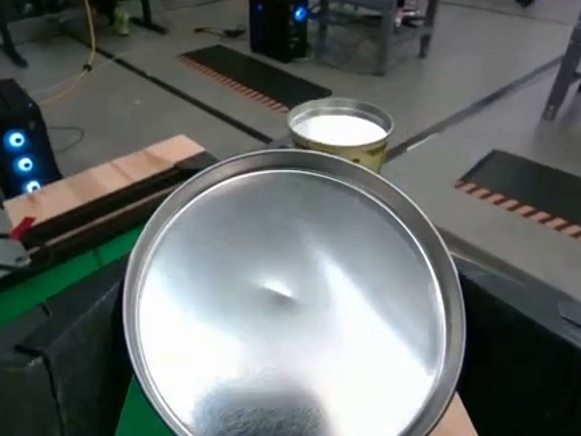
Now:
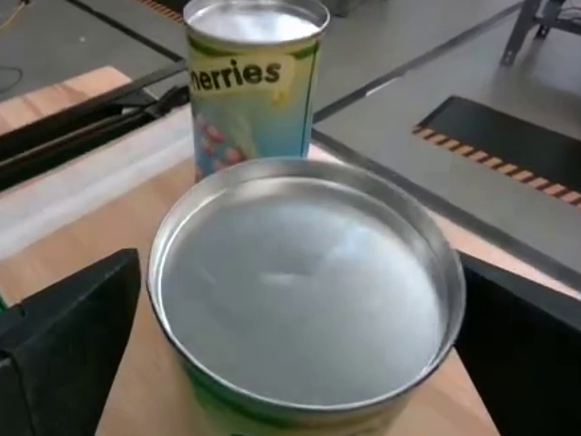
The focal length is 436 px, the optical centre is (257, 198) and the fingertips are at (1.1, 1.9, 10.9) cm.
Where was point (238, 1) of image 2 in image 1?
[324, 108]
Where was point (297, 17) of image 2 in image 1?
[368, 121]
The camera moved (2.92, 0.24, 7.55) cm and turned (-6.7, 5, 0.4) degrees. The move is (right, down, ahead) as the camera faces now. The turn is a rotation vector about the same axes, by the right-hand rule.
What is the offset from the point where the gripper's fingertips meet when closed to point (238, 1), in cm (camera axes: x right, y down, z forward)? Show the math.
In image 1: (324, 108)
Lens distortion: small
Corrected for the turn = (324, 108) rotated by (6.7, -5, -0.4) degrees = (286, 54)
Shift in y = 54 - 1 = 53 px
Pixels from centre = 54 - 198 = -144 px
Depth = (focal length × move down - pixels from centre × move ahead) / shift = (436 × 0.24 - (-144) × 7.55) / 53 = (104.64 - (-1087.2)) / 53 = 1191.84 / 53 = 22.5 cm
Right of the camera = (x - centre x) × depth / focal length = (238 - 257) × 22.5 / 436 = -1.0 cm
Down from the camera = (y - centre y) × depth / focal length = (1 - 198) × 22.5 / 436 = -10.2 cm
From the fingertips = (right, down, depth) - fingertips = (-1.0, -10.2, 22.5) - (1.1, 1.9, 10.9) = (-2.1, -12.1, 11.6) cm
Between the fingers? no
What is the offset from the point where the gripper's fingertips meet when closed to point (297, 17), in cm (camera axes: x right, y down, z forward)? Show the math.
In image 1: (368, 121)
Lens distortion: small
Corrected for the turn = (368, 121) rotated by (6.7, -5, -0.4) degrees = (330, 68)
Shift in y = 68 - 17 = 51 px
Pixels from centre = 68 - 198 = -130 px
Depth = (focal length × move down - pixels from centre × move ahead) / shift = (436 × 0.24 - (-130) × 7.55) / 51 = (104.64 - (-981.5)) / 51 = 1086.14 / 51 = 21.3 cm
Right of the camera = (x - centre x) × depth / focal length = (297 - 257) × 21.3 / 436 = 2.0 cm
Down from the camera = (y - centre y) × depth / focal length = (17 - 198) × 21.3 / 436 = -8.8 cm
From the fingertips = (right, down, depth) - fingertips = (2.0, -8.8, 21.3) - (1.1, 1.9, 10.9) = (0.9, -10.7, 10.4) cm
Between the fingers? no
